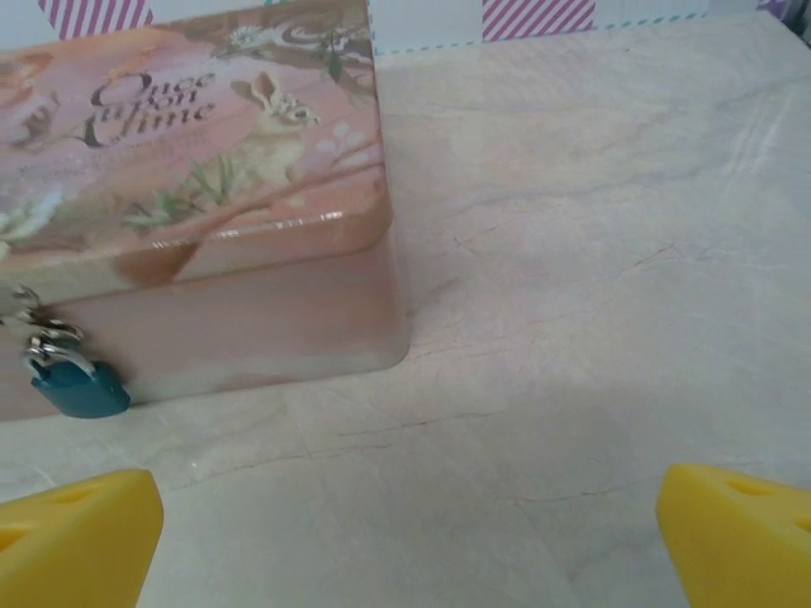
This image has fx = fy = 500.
Is the robot's tool lined up with the pink illustrated tin at column 204, row 204, allowing 3 cm of error?
no
Estimate how far the padlock at column 80, row 386 sits to the left or right of the gripper tips. (in centimeters)
Something like 11.8 cm left.
Along the approach axis only, how far from the fingertips to the pink illustrated tin at column 204, row 204? (in centimeters)
8.0 cm or so.
What forward advance puts the fingertips level with the padlock at column 80, row 386? (in centimeters)
8.0 cm.
